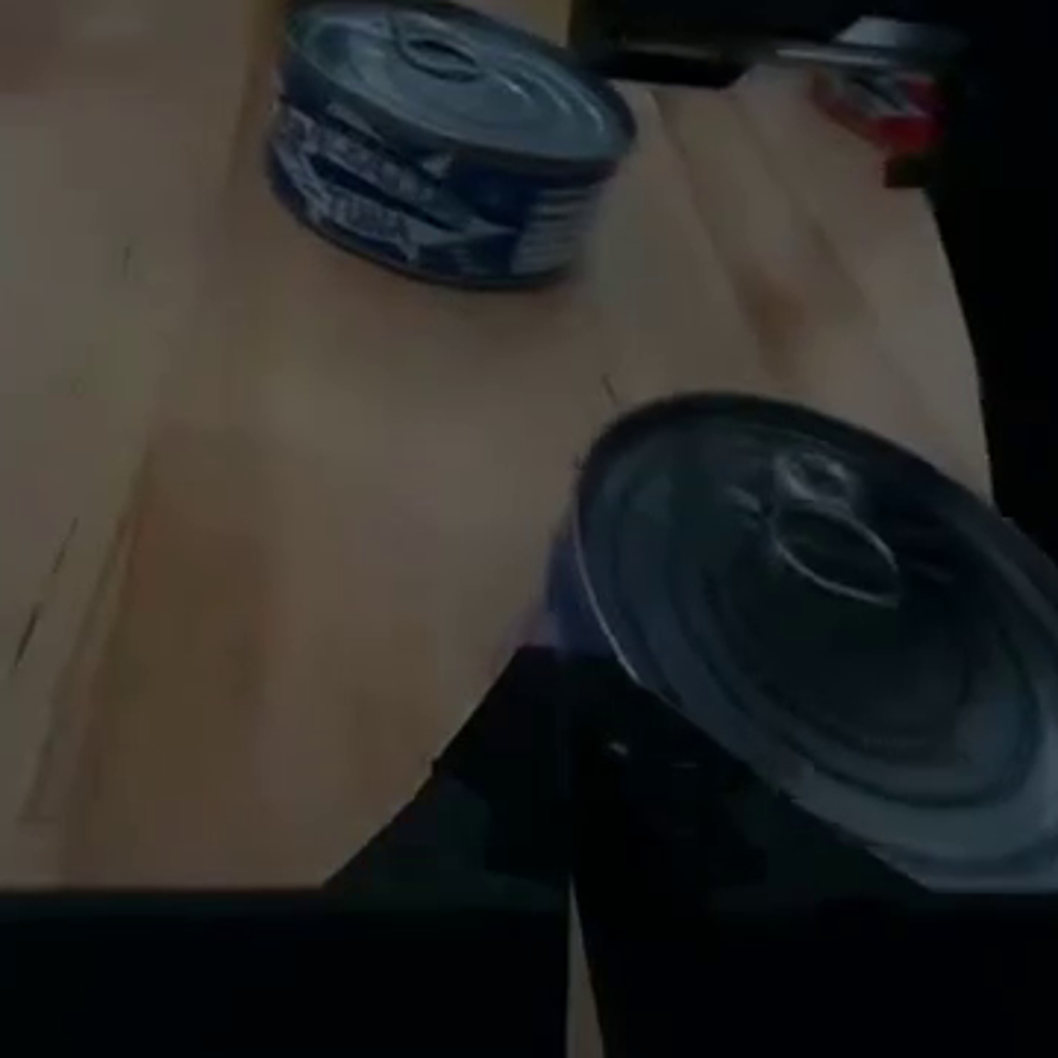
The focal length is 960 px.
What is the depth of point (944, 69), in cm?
13.1
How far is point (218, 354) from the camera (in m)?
0.175
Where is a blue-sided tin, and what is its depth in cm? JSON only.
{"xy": [448, 136], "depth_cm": 19.2}
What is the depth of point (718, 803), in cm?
7.0
